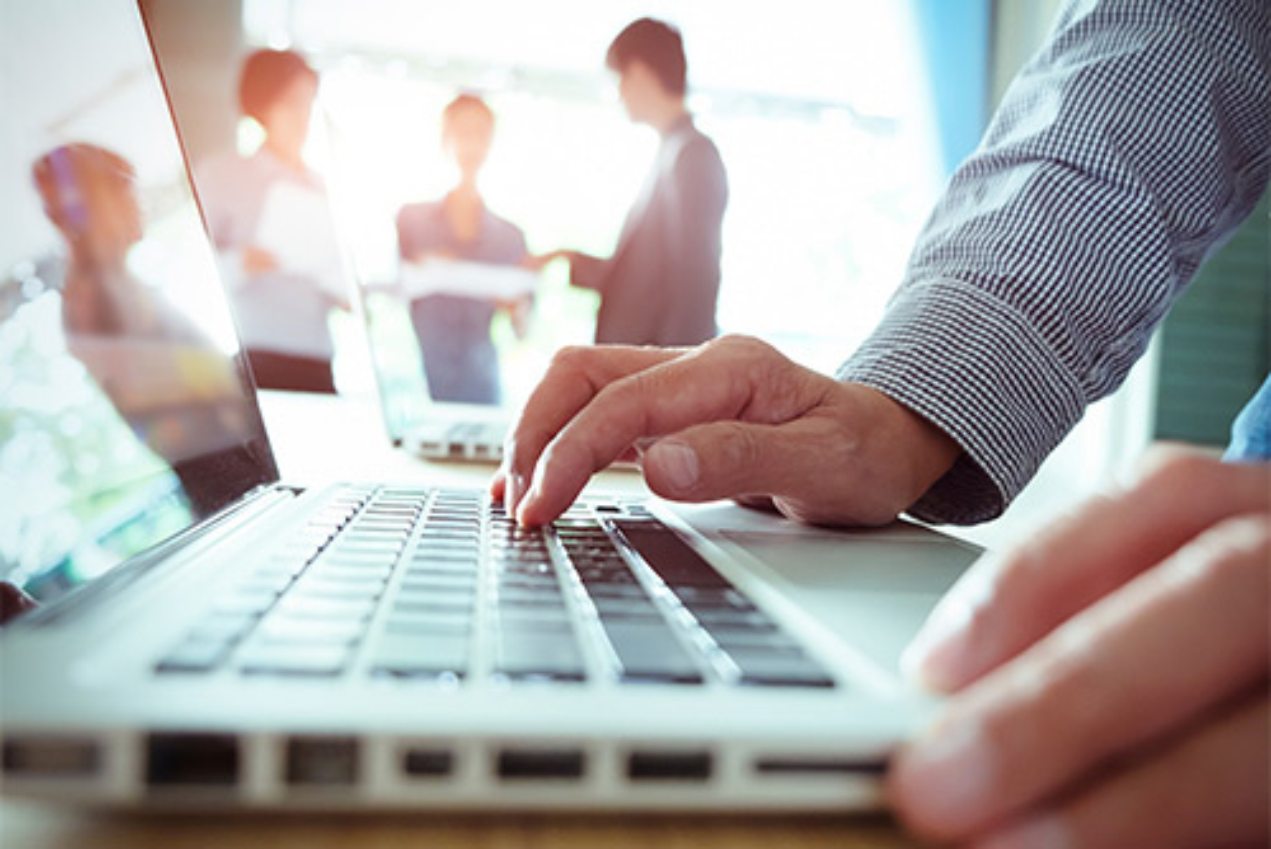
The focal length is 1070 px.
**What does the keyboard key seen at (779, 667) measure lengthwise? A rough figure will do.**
18 millimeters.

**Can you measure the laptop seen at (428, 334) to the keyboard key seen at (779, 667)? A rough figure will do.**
555 millimeters.

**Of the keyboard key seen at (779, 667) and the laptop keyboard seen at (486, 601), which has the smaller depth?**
The keyboard key.

